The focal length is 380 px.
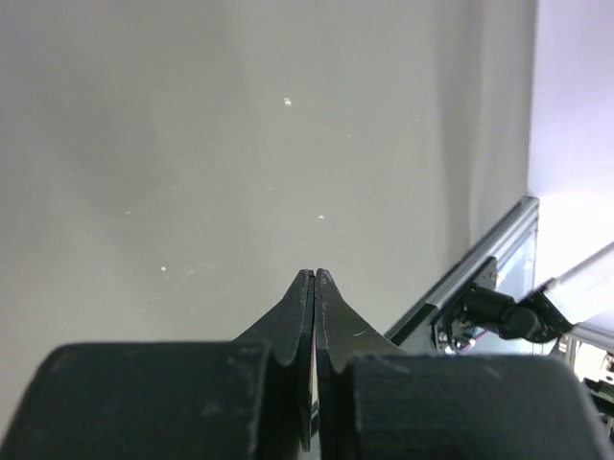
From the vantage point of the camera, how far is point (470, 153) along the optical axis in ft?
1.712

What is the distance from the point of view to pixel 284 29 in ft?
0.910

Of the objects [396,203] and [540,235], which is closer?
[396,203]

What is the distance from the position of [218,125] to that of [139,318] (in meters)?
0.142

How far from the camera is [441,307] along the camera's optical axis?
0.550 metres

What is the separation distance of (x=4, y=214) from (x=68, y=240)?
32 millimetres

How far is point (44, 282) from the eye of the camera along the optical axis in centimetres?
20.8

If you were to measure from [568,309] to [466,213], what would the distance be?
7.10 inches

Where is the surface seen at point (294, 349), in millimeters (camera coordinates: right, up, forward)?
(-3, -23, 73)

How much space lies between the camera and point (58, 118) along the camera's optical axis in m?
0.196

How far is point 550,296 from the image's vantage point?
1.633ft

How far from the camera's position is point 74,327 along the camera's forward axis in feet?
0.733

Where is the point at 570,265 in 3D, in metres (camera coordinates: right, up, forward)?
(0.544, -0.074, 0.781)

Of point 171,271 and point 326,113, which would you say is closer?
point 171,271

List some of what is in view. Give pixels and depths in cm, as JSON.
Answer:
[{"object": "metal rail", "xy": [468, 264], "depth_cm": 59.0}]

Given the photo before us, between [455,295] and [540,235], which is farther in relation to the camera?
[540,235]

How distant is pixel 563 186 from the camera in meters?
0.711

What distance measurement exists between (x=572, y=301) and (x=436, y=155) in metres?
0.262
